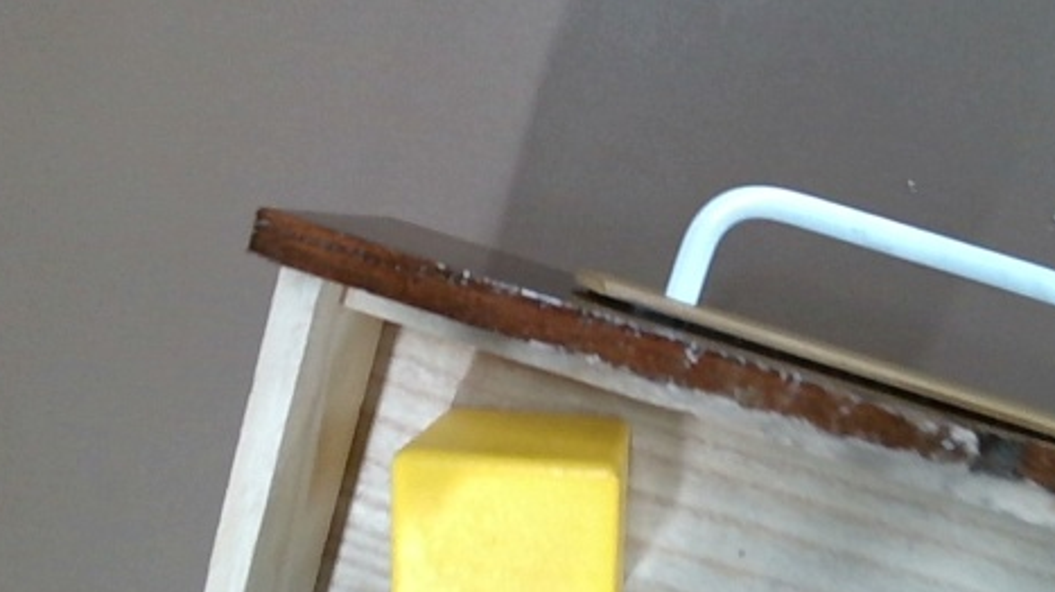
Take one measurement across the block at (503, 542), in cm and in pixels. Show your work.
Real size ≈ 5.1 cm
Opposite edges: (391, 536), (621, 550)
Apparent size = sqrt((621 - 391)^2 + (550 - 536)^2) = 230 px
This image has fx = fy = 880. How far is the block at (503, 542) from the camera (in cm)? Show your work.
Distance = focal length * real size / apparent size = 880 * 5.1 / 230 = 19.5 cm
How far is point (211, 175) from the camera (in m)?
0.352
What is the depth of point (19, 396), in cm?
38.1
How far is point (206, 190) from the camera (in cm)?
35.4
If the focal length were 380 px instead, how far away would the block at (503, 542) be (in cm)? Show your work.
Distance = focal length * real size / apparent size = 380 * 5.1 / 230 = 8.4 cm
